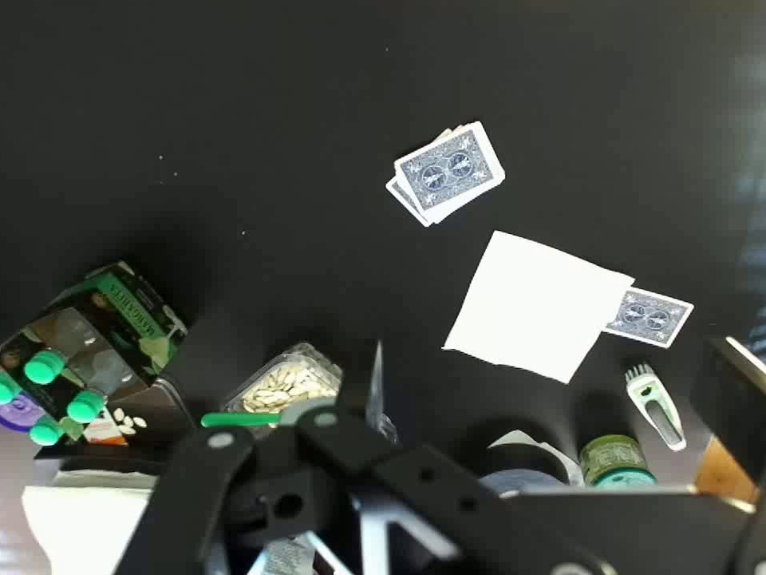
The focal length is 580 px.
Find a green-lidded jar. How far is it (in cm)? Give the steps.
Pixel: (614, 465)
Opposite edges: (581, 465), (644, 458)
Apparent size = √((644 - 581)² + (465 - 458)²) = 63 px
Actual size ≈ 7.7 cm
Distance from the camera = focal length × actual size / apparent size = 580 × 7.7 / 63 = 70.9 cm
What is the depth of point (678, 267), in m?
0.633
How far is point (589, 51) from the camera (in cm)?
53.1
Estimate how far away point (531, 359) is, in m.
0.701
